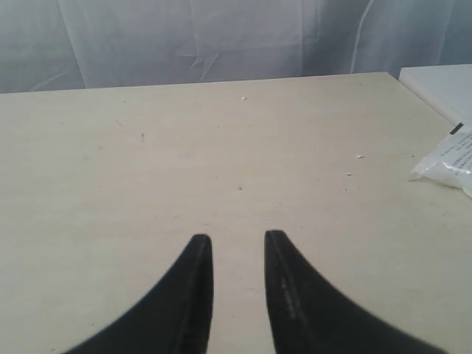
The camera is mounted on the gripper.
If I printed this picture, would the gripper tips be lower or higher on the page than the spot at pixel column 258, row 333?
Higher.
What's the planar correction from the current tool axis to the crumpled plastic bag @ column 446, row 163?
9.3 inches right, 2.7 inches down.
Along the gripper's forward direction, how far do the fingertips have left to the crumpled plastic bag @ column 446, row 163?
About 10.9 inches.
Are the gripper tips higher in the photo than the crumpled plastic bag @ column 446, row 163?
No.
